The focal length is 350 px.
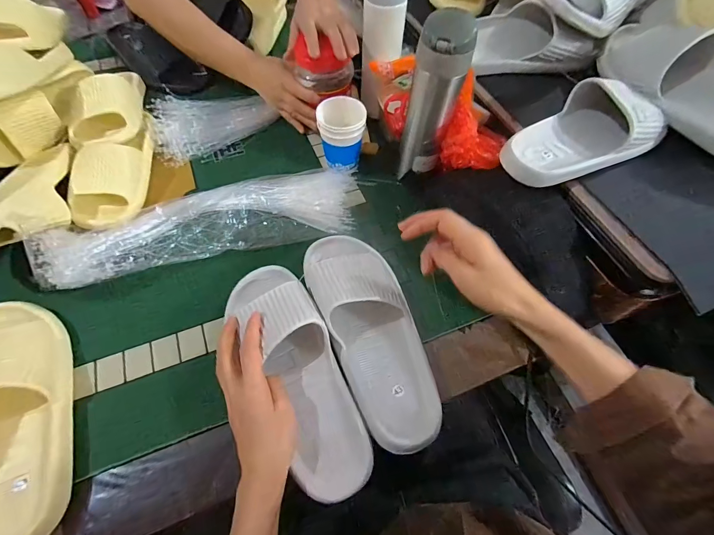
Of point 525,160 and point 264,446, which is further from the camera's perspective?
point 525,160

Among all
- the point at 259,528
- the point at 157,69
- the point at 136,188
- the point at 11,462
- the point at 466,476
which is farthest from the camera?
the point at 157,69

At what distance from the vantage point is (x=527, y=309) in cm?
31.1

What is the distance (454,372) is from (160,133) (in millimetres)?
594

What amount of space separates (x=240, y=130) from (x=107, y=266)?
328mm

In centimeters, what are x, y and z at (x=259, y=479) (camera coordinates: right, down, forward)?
(-8.8, 19.2, 31.2)

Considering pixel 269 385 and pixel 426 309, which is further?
pixel 426 309

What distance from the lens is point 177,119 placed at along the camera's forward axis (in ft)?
1.908

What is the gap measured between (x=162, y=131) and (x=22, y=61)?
19.8 centimetres

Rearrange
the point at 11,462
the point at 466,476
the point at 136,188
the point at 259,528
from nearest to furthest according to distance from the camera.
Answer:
1. the point at 259,528
2. the point at 11,462
3. the point at 466,476
4. the point at 136,188

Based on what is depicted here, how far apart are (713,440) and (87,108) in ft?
2.706

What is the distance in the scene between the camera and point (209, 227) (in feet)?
1.613

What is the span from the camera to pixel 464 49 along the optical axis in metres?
0.399

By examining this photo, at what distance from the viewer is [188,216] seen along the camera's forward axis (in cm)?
49.3

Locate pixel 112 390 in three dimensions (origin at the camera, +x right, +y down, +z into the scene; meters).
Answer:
(-0.279, 0.141, 0.394)

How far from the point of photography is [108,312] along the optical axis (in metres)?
0.469

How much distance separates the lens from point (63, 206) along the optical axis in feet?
1.608

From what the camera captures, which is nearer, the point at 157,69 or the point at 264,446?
the point at 264,446

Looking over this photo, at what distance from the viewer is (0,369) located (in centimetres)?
36.6

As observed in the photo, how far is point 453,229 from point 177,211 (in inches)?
15.37

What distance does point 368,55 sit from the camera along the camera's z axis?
576mm

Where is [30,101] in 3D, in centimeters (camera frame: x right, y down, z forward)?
(-50.0, -25.5, 52.9)

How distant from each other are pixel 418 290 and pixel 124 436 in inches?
14.88
